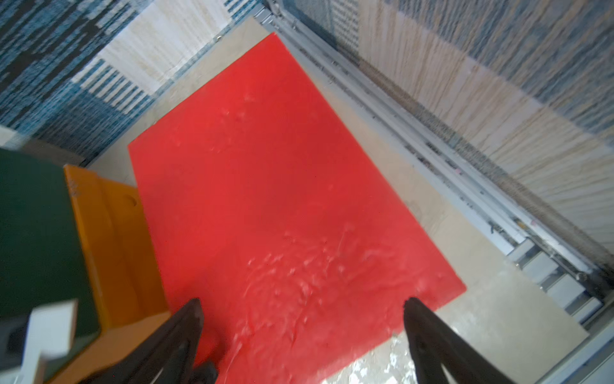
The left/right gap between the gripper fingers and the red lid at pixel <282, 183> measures 2.4 cm to the left.
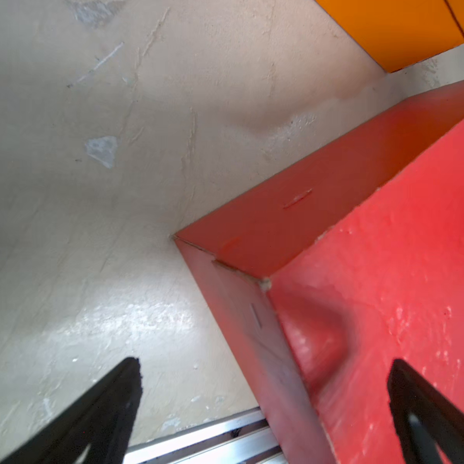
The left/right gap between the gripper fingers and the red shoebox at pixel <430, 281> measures 8.9 cm to the right.
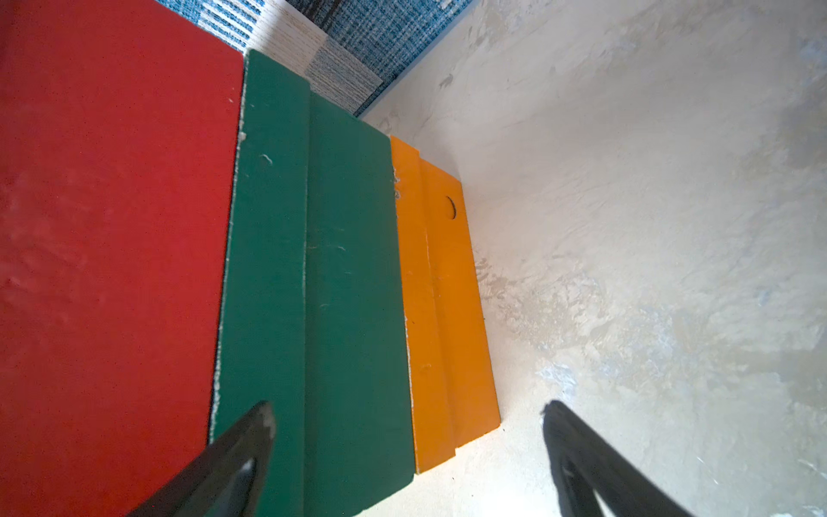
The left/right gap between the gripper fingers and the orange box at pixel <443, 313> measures 2.9 cm to the right.
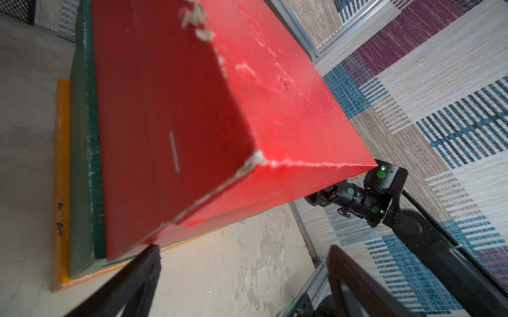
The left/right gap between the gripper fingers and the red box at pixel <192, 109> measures 1.9 cm to the left.
